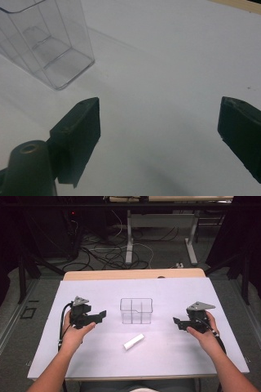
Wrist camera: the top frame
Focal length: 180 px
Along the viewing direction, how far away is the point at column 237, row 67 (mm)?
Estimated at 206 mm.
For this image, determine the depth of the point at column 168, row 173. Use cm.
14.2 cm.
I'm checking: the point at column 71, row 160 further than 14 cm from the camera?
nope
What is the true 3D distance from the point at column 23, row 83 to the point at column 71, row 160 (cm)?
approx 17.1 cm
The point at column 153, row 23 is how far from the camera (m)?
Maybe 0.262 m.
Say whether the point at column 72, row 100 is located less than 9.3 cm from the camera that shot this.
nope
